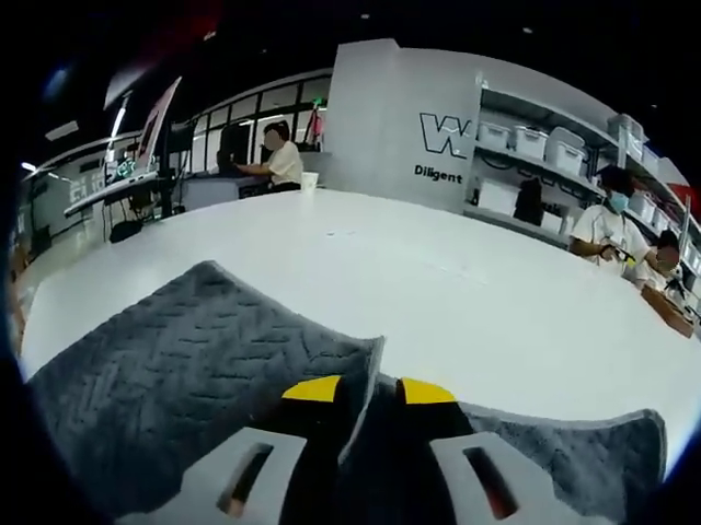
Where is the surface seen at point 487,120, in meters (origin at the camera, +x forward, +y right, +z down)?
(1.726, 1.260, -1.553)

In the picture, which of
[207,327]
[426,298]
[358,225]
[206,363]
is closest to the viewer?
[206,363]

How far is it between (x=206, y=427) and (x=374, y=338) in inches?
5.16

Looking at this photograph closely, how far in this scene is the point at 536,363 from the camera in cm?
15.0

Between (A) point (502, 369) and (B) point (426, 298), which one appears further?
(B) point (426, 298)

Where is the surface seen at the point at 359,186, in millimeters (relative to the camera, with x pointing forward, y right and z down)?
(2509, -50, -987)

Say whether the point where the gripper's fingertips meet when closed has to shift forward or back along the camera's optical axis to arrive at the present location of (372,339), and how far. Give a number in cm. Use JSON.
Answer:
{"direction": "forward", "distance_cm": 4.0}

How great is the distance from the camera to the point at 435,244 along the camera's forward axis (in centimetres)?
41.8

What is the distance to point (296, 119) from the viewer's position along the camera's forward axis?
302.4 cm

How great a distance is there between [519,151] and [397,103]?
1.437 metres

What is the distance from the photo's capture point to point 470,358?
0.158 meters

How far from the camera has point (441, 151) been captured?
7.033ft

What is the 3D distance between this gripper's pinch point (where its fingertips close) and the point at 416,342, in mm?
54

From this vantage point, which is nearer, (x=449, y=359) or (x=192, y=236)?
(x=449, y=359)

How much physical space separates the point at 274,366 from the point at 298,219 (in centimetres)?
39.7

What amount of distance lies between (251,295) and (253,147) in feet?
14.742

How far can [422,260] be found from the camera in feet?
1.086

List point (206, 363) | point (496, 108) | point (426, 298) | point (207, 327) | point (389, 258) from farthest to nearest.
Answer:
point (496, 108) > point (389, 258) > point (426, 298) > point (207, 327) > point (206, 363)

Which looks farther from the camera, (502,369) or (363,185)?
(363,185)

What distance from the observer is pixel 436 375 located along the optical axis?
0.142 meters

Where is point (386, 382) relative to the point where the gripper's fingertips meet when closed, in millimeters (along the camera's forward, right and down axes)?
(6, 2, 14)

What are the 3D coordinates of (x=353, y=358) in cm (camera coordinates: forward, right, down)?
(14.2, -0.7, 5.5)

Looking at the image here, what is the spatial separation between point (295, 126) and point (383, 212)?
3.498m

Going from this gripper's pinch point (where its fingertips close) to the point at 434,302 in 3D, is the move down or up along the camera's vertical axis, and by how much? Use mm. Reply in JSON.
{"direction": "up", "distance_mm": 25}

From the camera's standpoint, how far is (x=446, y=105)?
189.5cm

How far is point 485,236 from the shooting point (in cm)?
55.7

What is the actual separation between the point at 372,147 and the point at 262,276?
97.75 inches
